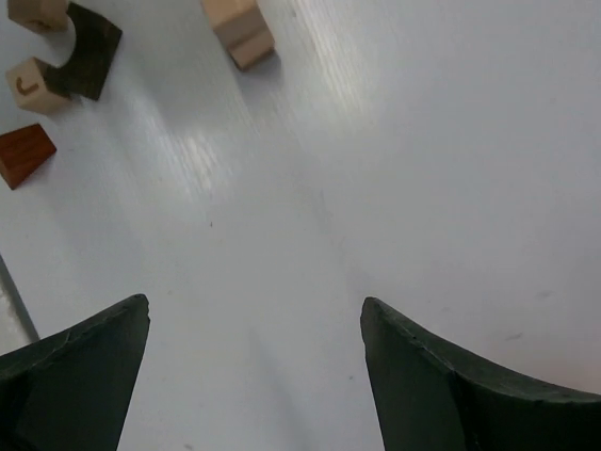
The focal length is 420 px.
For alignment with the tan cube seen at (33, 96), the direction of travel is left.
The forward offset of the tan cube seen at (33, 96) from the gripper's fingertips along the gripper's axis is two hundred fifteen millimetres.
